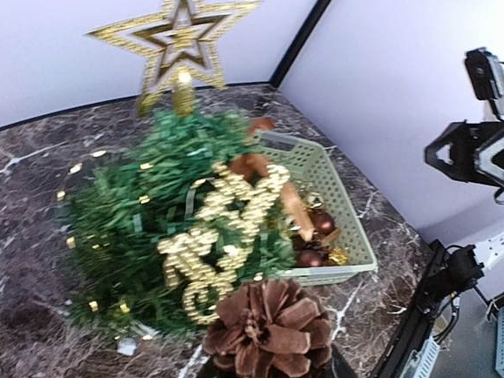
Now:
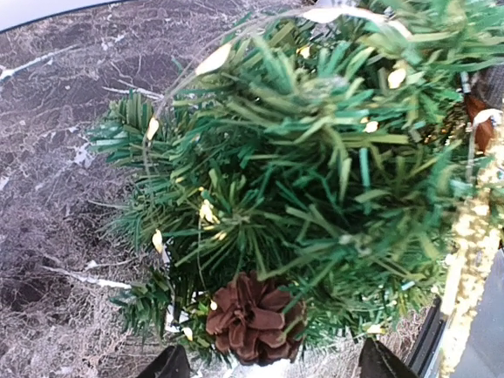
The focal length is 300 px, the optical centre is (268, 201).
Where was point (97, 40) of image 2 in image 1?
[81, 138]
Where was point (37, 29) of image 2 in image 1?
[37, 126]
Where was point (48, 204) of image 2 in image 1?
[40, 258]
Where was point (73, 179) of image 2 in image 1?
[59, 243]
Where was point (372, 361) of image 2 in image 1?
on the gripper
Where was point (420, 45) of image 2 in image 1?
moved
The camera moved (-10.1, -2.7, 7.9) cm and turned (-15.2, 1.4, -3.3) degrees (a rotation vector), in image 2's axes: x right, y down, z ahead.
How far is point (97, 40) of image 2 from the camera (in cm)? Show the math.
In image 1: (81, 138)
Lens distortion: too large to triangulate
Estimated depth ≈ 31.6 cm
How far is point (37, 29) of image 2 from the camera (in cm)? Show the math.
In image 1: (37, 126)
Lens distortion: too large to triangulate
Estimated depth ≈ 27.4 cm
